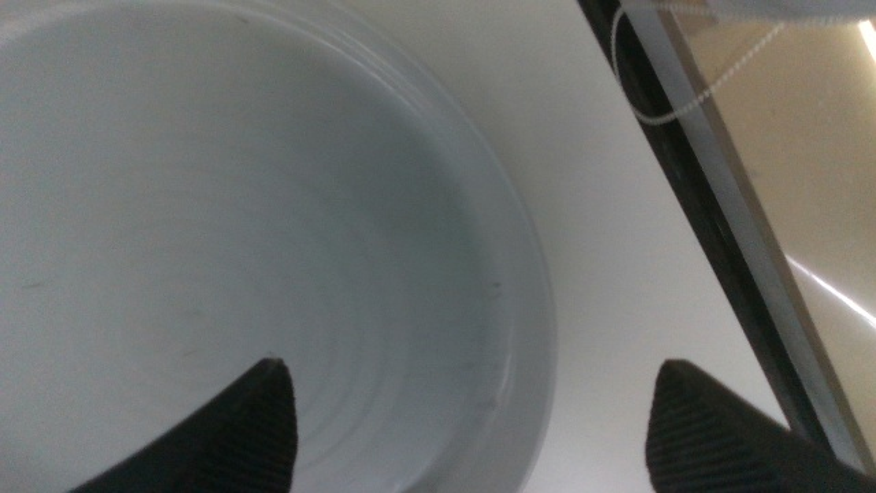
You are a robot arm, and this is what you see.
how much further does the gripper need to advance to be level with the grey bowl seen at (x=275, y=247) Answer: 5.5 centimeters
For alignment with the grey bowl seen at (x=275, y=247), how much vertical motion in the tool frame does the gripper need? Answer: 1.5 centimeters up
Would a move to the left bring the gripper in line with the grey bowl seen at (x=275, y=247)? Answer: yep
